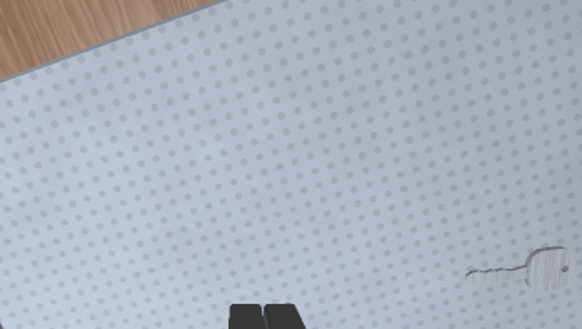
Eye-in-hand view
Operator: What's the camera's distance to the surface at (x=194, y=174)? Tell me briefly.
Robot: Close to 0.245 metres.
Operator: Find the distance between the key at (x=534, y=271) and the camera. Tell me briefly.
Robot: Roughly 0.295 metres.
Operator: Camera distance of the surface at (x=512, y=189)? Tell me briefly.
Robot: Close to 0.281 metres.
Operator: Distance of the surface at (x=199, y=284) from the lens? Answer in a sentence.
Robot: It's roughly 0.263 metres from the lens.
